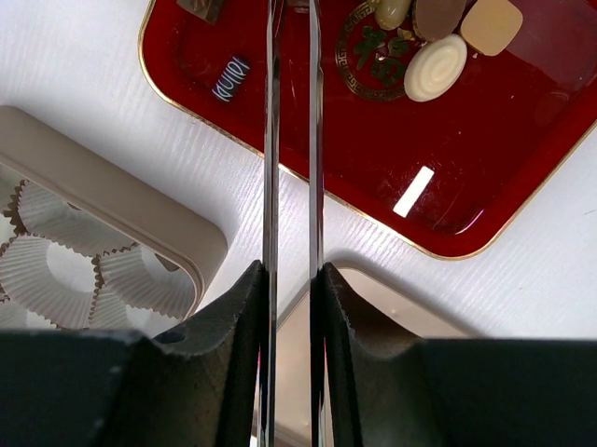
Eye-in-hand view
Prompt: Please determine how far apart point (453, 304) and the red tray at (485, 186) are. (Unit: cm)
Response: about 9 cm

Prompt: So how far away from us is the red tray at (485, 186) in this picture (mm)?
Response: about 232 mm

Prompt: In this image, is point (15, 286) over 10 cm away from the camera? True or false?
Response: true

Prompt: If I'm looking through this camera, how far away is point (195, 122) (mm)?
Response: about 231 mm

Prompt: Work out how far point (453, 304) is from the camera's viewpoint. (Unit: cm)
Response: about 27 cm

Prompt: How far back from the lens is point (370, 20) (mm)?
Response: about 202 mm

